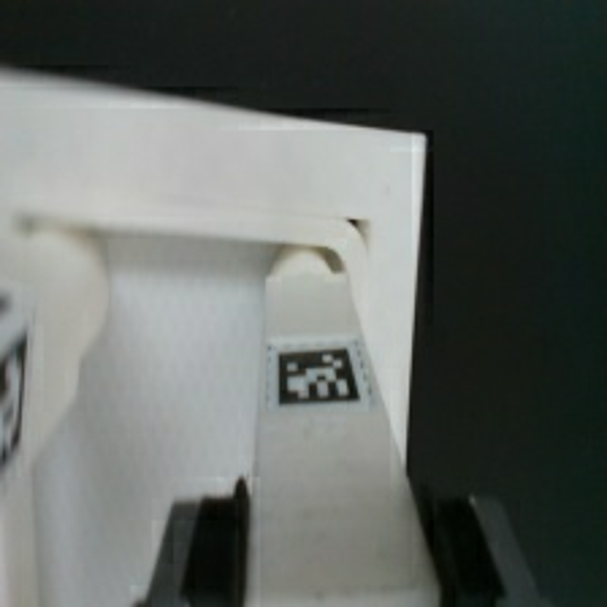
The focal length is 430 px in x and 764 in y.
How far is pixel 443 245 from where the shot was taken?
0.206 metres

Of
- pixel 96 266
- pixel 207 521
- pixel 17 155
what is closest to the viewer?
pixel 207 521

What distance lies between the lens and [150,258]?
19.3 centimetres

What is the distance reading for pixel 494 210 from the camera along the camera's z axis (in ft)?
0.674

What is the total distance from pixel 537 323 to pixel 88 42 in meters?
0.220

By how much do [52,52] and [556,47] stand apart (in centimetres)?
22.1

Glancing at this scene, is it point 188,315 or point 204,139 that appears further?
point 188,315

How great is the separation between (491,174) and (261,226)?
11.2cm

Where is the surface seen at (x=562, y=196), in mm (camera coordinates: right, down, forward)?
(123, -28, 207)

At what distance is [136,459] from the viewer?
0.676 ft

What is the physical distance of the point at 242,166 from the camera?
0.166m

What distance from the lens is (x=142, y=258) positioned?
0.193 meters

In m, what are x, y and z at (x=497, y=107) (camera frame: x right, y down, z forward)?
(0.088, -0.050, 0.199)

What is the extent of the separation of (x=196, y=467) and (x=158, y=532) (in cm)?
2.7

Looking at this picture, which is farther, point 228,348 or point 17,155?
point 228,348

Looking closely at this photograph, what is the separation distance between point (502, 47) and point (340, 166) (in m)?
0.088

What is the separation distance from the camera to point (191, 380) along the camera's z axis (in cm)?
20.3

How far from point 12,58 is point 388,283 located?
0.164 m

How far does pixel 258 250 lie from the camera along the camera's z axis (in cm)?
19.6

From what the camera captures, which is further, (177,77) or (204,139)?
(177,77)

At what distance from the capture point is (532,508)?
9.05 inches

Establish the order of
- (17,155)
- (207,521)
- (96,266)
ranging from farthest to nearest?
(96,266) > (17,155) > (207,521)

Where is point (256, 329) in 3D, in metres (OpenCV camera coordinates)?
(-0.025, 0.008, 0.202)
